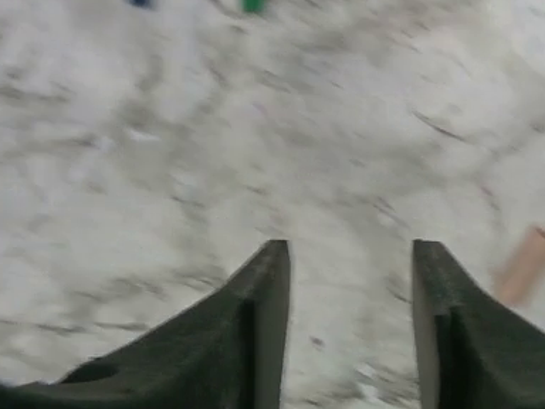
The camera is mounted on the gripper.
the depth at the spot at pixel (107, 385)? (Unit: metres)
Answer: around 0.070 metres
Please compare the spot at pixel (303, 253) and the short peach cap @ (525, 263) and say which is nearer to the camera.
Answer: the short peach cap @ (525, 263)
camera to the spot at pixel (219, 306) distance pls
(Unit: metres)
Answer: around 0.105 metres
Does the spot at pixel (379, 70) fall at a range of less than 0.1 metres from the camera?
Answer: no
Who's farther from the camera here, the spot at pixel (136, 291) or the spot at pixel (426, 155)?
Answer: the spot at pixel (136, 291)
The spot at pixel (471, 199) — depth? (Unit: metres)
Answer: around 0.236 metres
